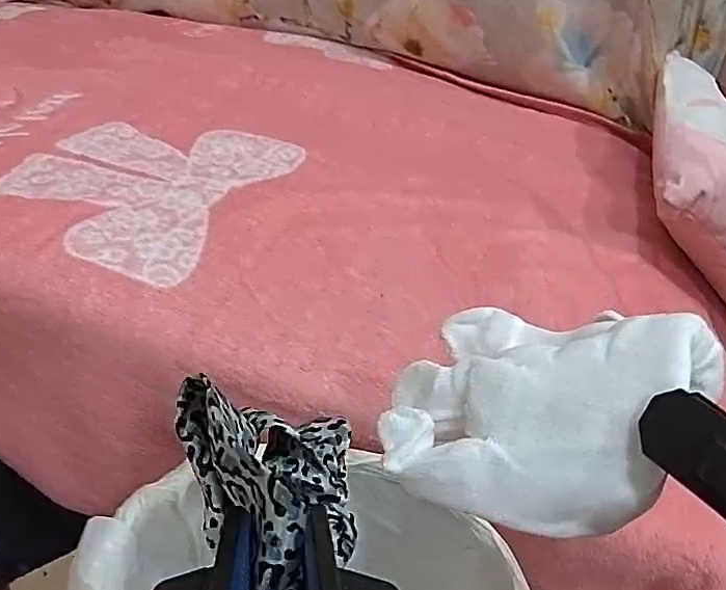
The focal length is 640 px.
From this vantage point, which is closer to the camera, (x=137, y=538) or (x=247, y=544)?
(x=247, y=544)

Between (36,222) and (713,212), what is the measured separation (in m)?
0.582

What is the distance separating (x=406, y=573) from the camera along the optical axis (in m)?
0.409

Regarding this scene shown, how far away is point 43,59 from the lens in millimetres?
729

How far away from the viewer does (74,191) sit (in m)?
0.490

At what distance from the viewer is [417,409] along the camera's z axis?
0.628 feet

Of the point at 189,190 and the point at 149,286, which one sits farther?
the point at 189,190

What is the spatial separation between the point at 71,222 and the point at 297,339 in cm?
20.0

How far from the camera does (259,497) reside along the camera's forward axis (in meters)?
0.113

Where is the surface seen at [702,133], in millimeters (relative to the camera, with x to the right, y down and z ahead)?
(361, -176, 595)

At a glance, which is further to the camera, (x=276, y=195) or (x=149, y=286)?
(x=276, y=195)

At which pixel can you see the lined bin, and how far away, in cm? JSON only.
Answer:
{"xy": [476, 567], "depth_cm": 36.1}

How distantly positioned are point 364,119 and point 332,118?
1.43 inches

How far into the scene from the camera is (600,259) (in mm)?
582

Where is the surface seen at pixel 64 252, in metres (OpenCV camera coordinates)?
(-0.213, -0.034, 0.425)

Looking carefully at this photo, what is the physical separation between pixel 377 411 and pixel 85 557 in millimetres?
193

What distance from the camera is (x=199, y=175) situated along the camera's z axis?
55.1 centimetres

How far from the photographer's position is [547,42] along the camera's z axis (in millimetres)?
833
